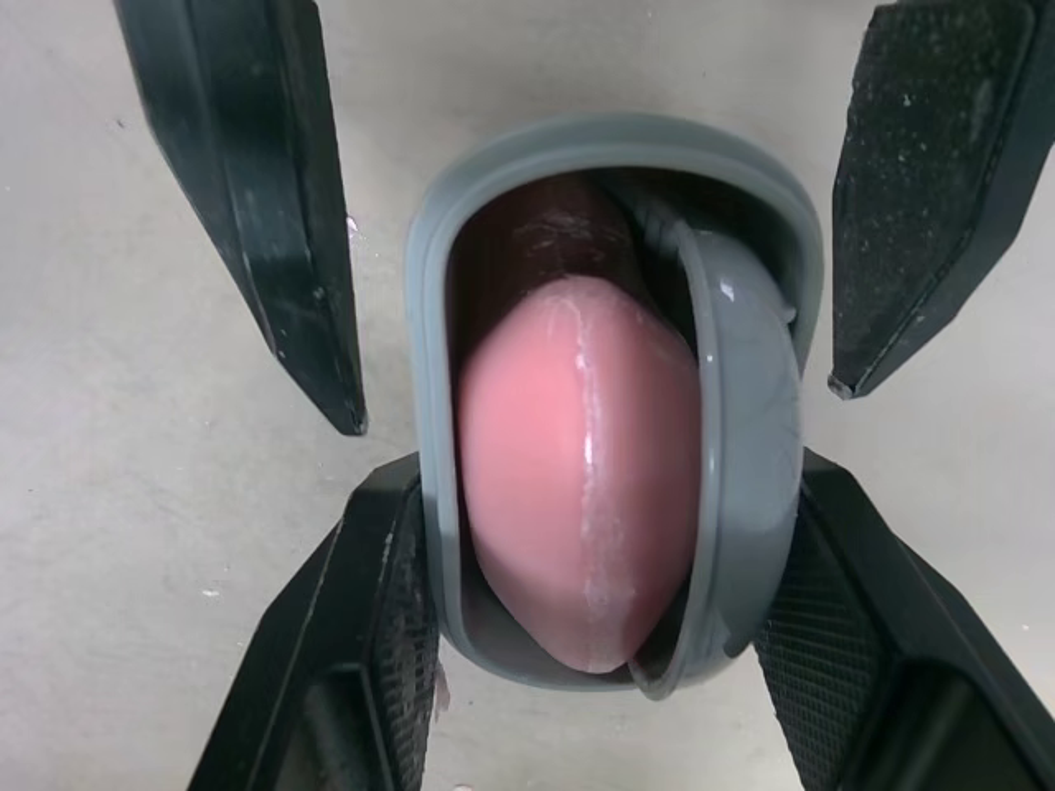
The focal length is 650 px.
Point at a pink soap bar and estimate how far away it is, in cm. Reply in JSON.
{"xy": [581, 388], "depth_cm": 6.1}
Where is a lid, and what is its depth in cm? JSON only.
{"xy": [228, 73], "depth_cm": 5.7}
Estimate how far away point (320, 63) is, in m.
0.066
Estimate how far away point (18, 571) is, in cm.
14.9
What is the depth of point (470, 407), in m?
0.070
